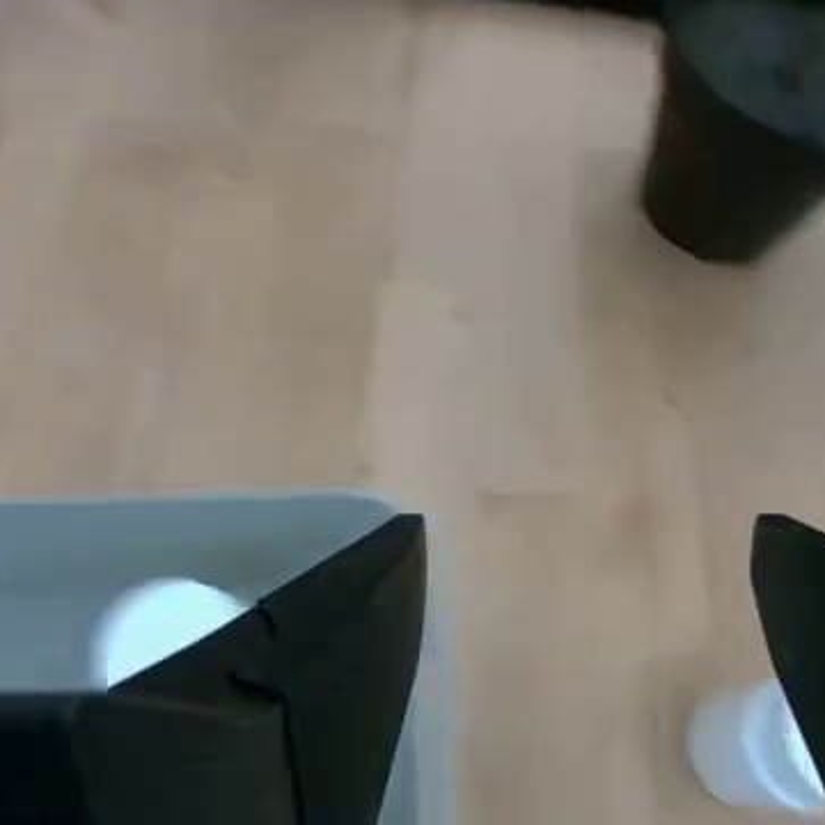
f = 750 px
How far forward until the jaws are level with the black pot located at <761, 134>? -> 21.5cm
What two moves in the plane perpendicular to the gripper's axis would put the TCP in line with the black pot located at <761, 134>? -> 8.5cm right and 5.7cm up
